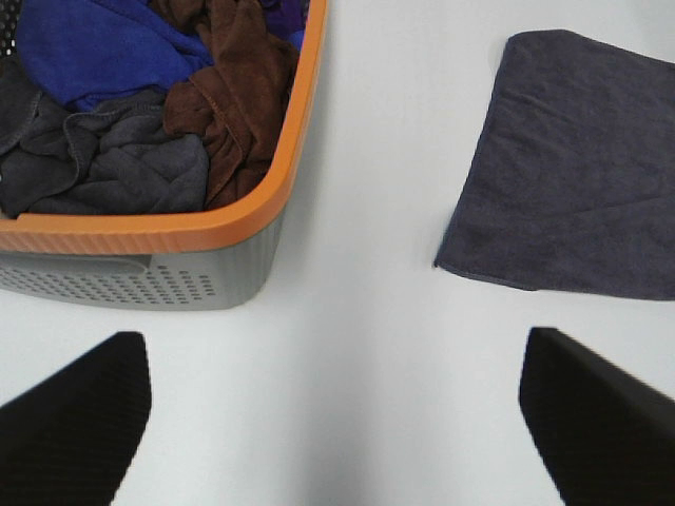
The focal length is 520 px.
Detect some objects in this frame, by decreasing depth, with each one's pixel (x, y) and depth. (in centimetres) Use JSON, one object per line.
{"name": "dark gray folded cloth", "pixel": [570, 186], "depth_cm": 49.8}
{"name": "blue cloth", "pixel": [296, 38], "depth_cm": 47.0}
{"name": "blue cloth", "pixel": [84, 54], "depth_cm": 41.2}
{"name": "brown cloth", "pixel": [237, 104], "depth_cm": 39.8}
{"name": "dark gray crumpled cloth", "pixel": [117, 157], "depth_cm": 38.1}
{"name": "gray laundry basket", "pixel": [218, 258], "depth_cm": 29.1}

